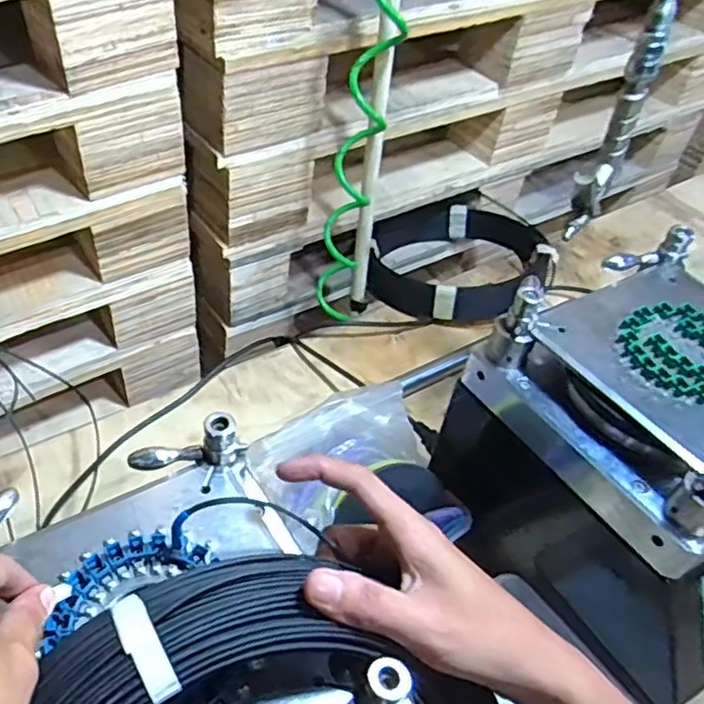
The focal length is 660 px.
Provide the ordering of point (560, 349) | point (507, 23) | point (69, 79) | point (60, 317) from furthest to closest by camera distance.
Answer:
point (507, 23) > point (60, 317) > point (69, 79) > point (560, 349)

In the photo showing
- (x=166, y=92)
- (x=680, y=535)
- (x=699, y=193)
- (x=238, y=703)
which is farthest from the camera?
(x=699, y=193)

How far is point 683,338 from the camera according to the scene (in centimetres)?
54.9

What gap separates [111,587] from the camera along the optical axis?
0.343 m

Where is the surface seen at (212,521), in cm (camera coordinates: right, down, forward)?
(-8.5, 10.1, 38.0)

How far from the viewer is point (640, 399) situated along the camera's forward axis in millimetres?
498

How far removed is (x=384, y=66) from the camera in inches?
29.25

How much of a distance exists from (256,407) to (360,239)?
0.265 m

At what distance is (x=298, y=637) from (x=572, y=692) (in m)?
0.135

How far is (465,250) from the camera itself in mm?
1216

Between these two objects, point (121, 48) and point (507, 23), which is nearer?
point (121, 48)

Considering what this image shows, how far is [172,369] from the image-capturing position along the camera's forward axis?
0.950 meters

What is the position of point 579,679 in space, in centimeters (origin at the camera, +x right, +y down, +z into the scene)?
(10.7, 16.0, 33.5)

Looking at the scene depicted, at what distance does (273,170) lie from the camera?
820mm

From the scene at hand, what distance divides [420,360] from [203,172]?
37.0 centimetres

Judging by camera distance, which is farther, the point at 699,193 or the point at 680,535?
the point at 699,193

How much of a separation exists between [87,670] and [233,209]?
25.03 inches

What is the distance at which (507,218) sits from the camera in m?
1.060

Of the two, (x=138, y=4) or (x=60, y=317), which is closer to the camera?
(x=138, y=4)

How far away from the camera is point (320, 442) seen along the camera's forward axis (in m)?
0.600

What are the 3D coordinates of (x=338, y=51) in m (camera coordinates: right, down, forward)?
(-0.023, -0.342, 0.778)

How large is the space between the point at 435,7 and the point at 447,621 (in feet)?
2.502

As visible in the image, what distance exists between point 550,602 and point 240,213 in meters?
0.548
